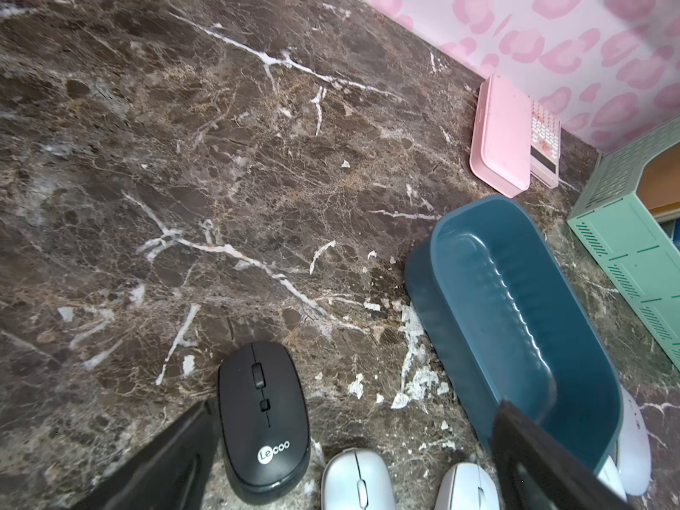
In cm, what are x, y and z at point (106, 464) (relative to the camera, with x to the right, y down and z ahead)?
(-14.3, 12.1, 18.2)

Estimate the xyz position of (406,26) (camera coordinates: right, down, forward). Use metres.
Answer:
(0.110, -0.351, 0.461)

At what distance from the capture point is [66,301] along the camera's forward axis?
7.86 inches

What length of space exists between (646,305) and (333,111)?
1.732 feet

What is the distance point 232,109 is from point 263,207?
0.104 m

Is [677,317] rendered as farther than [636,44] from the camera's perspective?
No

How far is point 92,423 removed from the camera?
186 mm

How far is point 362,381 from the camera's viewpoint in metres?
0.253

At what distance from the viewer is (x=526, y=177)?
0.391m

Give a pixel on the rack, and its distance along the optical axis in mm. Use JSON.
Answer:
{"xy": [643, 283], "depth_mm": 398}

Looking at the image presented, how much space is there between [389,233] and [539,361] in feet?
0.764

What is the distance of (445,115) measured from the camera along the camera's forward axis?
0.416 meters

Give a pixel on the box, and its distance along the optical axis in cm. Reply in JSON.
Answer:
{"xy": [519, 309], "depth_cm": 33.7}

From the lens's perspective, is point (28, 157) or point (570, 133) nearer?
point (28, 157)

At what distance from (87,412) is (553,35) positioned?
0.712 m

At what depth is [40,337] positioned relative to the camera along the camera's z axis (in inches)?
7.47

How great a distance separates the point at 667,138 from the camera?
0.431 m

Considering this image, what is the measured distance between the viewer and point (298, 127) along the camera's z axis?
0.313 metres

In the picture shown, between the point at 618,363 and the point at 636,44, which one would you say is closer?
the point at 618,363
